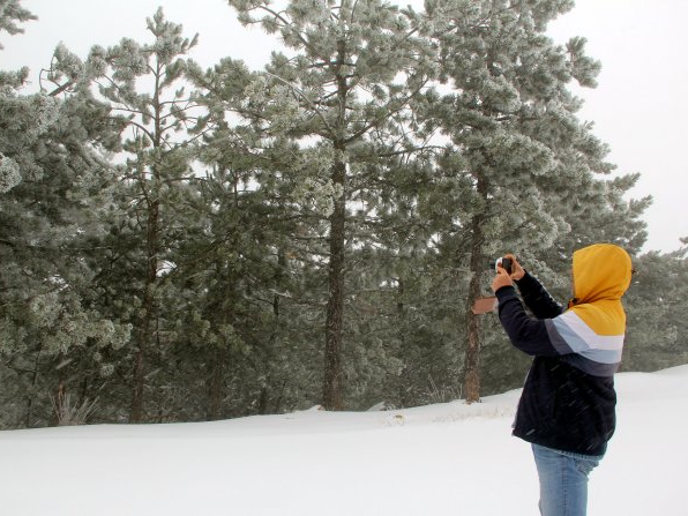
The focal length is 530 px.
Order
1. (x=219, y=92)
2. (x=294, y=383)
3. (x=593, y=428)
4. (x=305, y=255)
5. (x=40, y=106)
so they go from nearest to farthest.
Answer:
(x=593, y=428) < (x=40, y=106) < (x=219, y=92) < (x=305, y=255) < (x=294, y=383)

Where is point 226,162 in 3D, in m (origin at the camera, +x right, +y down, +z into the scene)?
(-2.49, -2.04, 11.22)

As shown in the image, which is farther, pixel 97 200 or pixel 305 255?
pixel 305 255

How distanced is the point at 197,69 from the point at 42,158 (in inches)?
151

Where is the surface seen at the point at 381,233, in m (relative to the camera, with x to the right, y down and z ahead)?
(0.93, -0.60, 13.20)

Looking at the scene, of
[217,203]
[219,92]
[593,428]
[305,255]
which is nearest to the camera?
[593,428]

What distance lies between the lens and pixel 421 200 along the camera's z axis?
11.1 meters

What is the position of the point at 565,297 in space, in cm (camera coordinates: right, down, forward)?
(772, 137, 1865)

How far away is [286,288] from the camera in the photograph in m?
16.0

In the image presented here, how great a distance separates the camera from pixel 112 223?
46.2 ft

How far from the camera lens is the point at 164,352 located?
19588 mm

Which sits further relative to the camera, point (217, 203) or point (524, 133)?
point (217, 203)

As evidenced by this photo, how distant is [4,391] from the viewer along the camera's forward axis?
2432cm

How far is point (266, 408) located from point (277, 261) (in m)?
8.91

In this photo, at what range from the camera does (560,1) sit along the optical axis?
12.6 metres

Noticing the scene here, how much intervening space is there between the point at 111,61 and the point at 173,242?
217 inches

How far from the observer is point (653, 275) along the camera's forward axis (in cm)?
2184

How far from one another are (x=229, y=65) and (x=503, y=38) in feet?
19.7

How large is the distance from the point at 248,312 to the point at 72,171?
6.50m

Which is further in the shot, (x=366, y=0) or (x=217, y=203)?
(x=217, y=203)

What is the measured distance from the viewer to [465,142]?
443 inches

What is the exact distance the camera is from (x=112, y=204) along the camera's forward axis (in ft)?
37.2

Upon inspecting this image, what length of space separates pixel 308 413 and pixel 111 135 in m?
7.67
